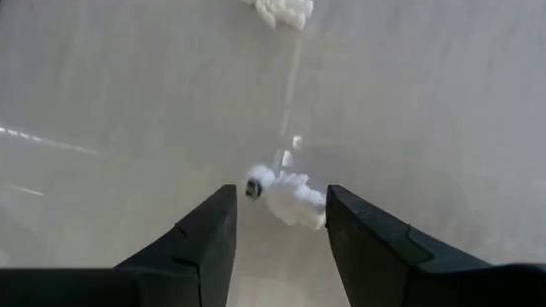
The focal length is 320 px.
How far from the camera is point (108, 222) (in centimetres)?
13.8

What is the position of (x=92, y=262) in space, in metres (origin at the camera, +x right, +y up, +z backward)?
(-0.081, -0.049, -0.138)

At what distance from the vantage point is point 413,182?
0.122m

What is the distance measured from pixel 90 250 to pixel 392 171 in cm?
13.3

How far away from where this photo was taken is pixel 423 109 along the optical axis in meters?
0.123

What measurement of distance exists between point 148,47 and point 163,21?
0.014 meters

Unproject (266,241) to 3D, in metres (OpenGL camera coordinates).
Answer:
(-0.003, -0.035, -0.128)

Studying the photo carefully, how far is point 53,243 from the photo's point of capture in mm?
142

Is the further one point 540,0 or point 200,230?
point 540,0

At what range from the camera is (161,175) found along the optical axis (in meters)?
0.137

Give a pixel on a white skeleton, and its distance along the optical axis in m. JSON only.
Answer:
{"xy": [284, 192], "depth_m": 0.121}

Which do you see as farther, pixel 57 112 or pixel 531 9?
pixel 57 112

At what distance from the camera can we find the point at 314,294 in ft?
0.406

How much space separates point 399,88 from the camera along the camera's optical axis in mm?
125

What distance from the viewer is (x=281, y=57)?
0.435 feet

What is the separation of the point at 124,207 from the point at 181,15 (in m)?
0.090

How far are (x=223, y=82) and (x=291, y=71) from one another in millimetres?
29
